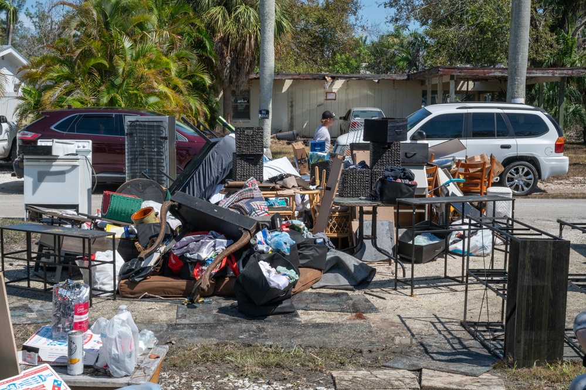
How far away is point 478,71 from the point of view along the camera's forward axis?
19266mm

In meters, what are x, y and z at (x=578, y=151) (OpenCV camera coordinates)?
(10.87, -1.68, 22.25)

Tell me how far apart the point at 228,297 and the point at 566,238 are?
18.2 ft

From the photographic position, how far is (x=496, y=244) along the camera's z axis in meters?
8.21

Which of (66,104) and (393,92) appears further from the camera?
(393,92)

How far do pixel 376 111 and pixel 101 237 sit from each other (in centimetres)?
1844

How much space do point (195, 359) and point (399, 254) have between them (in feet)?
13.0

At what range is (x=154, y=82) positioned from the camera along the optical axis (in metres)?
15.7

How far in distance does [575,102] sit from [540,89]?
19.8ft

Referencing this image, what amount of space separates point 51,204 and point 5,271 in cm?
173

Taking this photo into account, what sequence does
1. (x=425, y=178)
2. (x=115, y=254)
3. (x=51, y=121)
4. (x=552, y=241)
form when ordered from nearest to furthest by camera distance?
(x=552, y=241) → (x=115, y=254) → (x=425, y=178) → (x=51, y=121)

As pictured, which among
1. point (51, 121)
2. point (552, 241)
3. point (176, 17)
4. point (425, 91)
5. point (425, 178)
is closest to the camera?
point (552, 241)

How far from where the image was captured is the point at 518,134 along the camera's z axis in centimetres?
1270

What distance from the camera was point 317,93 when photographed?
1026 inches

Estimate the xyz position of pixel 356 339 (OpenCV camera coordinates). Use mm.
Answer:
(547, 1251, 5039)

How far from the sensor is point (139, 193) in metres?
8.40

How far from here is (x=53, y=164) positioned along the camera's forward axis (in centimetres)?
857

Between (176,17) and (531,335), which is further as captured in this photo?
(176,17)

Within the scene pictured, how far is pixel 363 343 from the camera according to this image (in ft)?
16.3

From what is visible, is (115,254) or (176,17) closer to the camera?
(115,254)

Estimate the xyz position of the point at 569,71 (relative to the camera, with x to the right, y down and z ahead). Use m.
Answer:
(9.08, -4.07, 19.19)

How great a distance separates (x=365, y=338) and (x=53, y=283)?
3.39m
